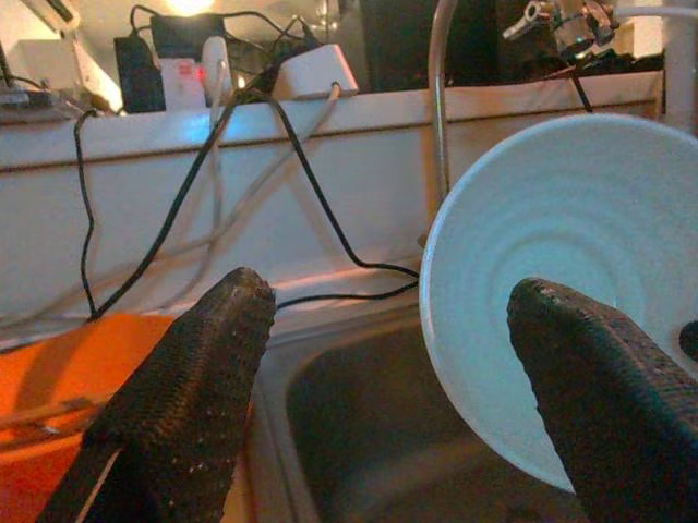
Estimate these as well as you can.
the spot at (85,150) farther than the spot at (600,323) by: 34.1 centimeters
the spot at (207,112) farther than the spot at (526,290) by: 34.9 centimeters
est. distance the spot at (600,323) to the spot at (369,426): 43.4 centimeters
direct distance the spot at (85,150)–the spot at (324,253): 26.9 centimeters
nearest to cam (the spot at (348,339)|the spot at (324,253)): the spot at (348,339)
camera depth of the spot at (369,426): 47.6 centimeters
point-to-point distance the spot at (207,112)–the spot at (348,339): 27.3 centimeters
